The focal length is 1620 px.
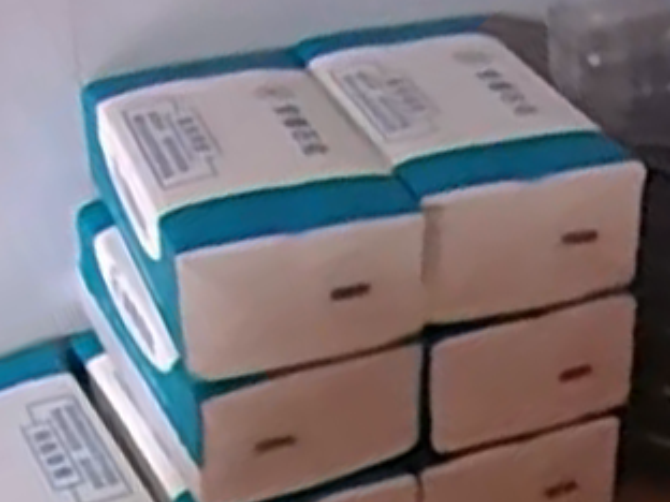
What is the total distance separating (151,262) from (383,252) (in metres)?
0.089

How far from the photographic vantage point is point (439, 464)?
0.630 metres

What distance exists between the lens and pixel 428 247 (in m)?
0.577

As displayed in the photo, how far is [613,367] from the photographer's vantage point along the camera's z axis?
2.107 ft

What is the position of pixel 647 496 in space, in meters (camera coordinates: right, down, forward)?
(0.135, 0.106, 0.706)

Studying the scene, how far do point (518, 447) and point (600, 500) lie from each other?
57 mm

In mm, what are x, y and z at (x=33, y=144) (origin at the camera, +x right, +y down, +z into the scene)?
(-140, -49, 747)

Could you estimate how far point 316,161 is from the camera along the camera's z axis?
0.586m

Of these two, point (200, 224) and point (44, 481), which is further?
point (44, 481)

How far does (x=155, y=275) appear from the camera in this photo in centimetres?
59.5

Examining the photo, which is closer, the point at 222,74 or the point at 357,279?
the point at 357,279

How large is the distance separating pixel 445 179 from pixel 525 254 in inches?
1.66

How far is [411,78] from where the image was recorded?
0.652 metres

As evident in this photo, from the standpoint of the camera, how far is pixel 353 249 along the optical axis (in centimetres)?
56.4

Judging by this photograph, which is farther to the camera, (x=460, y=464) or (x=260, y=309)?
(x=460, y=464)

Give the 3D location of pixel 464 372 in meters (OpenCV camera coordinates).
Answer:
(0.049, 0.046, 0.614)

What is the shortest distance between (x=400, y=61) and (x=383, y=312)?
13.3cm

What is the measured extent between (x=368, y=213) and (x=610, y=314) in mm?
119

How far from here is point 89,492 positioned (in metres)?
0.615

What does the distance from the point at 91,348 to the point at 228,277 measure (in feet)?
0.575

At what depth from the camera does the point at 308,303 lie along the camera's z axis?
56.5 centimetres
